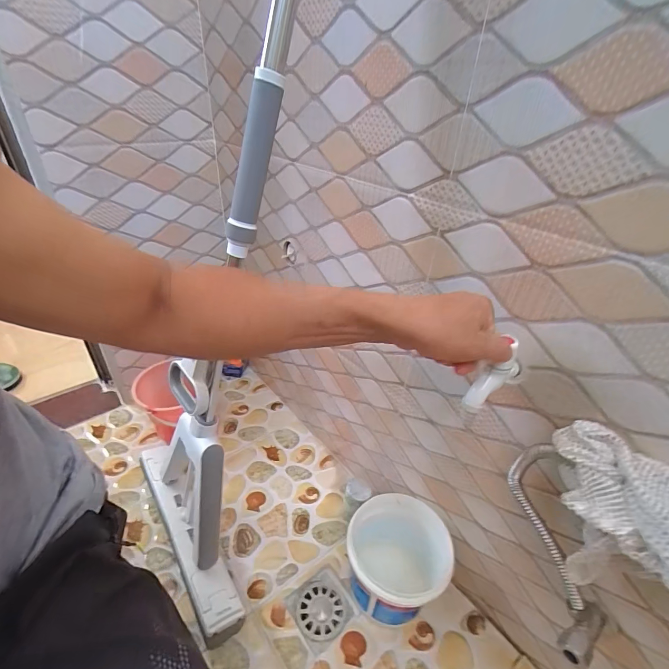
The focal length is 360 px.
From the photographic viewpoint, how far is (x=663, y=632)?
38.0cm

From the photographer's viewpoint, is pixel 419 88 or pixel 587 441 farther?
pixel 419 88

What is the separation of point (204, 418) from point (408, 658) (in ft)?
1.555

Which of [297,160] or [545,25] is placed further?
[297,160]

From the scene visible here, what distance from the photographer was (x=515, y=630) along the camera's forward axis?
54.9 centimetres

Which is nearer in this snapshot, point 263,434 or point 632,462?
point 632,462

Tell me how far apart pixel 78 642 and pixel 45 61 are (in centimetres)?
81.1

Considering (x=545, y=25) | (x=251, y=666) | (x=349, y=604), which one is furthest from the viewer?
(x=349, y=604)

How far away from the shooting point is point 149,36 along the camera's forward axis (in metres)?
0.664

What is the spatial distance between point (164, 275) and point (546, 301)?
35.6 centimetres

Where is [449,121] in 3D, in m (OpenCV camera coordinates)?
(0.117, -0.217, 0.388)

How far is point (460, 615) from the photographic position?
1.924 ft

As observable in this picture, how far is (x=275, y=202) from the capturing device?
26.78 inches

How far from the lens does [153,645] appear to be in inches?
11.62

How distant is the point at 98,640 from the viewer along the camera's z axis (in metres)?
0.277

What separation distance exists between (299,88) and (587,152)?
1.356ft

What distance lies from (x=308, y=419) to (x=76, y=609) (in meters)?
0.607

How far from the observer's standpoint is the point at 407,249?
0.479 metres

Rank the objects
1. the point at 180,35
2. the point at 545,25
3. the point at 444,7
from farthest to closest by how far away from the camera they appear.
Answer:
the point at 180,35 → the point at 444,7 → the point at 545,25

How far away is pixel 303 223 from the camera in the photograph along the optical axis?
634 mm

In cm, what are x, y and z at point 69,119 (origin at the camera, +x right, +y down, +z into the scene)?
(-46.0, -37.1, 63.2)

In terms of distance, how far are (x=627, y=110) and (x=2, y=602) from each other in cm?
62.9

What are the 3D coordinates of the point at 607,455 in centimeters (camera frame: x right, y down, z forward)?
(25.3, 11.4, 34.4)
